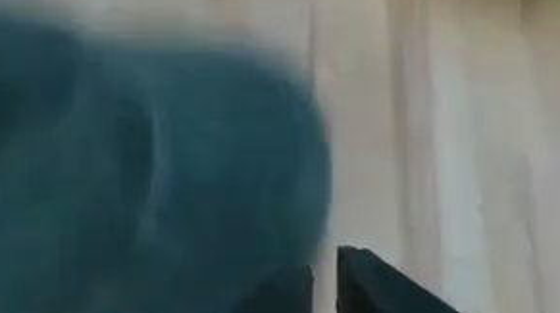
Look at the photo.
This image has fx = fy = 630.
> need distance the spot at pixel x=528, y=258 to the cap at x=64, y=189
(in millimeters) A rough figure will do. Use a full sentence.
A straight line from the spot at pixel x=528, y=258 to the cap at x=64, y=189 would be 222 millimetres long.
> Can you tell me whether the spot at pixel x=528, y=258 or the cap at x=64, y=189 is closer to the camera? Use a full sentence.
Of the two, the spot at pixel x=528, y=258 and the cap at x=64, y=189, the one nearest the camera is the cap at x=64, y=189.
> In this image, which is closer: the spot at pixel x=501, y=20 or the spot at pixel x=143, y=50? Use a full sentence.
Looking at the spot at pixel x=501, y=20 and the spot at pixel x=143, y=50, what sits nearer the lens is the spot at pixel x=143, y=50.
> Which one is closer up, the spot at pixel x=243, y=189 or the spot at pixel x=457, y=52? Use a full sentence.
Between the spot at pixel x=243, y=189 and the spot at pixel x=457, y=52, the one that comes first in depth is the spot at pixel x=243, y=189.
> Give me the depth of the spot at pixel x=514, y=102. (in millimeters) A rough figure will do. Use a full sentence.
The spot at pixel x=514, y=102 lies at roughly 359 millimetres from the camera.
